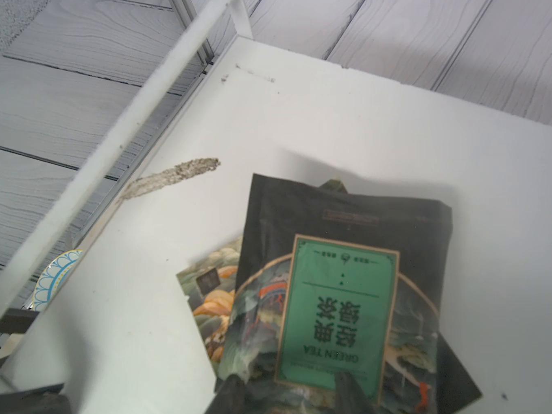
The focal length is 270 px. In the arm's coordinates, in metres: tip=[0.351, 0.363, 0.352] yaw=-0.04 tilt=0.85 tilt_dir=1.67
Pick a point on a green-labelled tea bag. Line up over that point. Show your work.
Green-labelled tea bag: at (339, 310)
Where the gripper would land: (293, 380)
Error right in the picture ≈ 0.016 m
Error up in the picture ≈ 0.021 m
Picture right, in the arm's axes = (cos(yaw), sin(yaw)) = (cos(-0.04), sin(-0.04)) = (0.999, -0.040)
Picture up, in the arm's axes = (-sin(yaw), cos(yaw)) = (0.040, 0.999)
Move = error right * picture right + error up * picture up = 0.016 * (0.999, -0.040) + 0.021 * (0.040, 0.999) = (0.017, 0.020) m
Goal = tip + move = (0.351, 0.363) + (0.017, 0.020) = (0.368, 0.383) m
Distance to move = sqrt(0.017^2 + 0.020^2) = 0.026 m
Already lined up (within 0.02 m)? 0.026 >= 0.02, so no
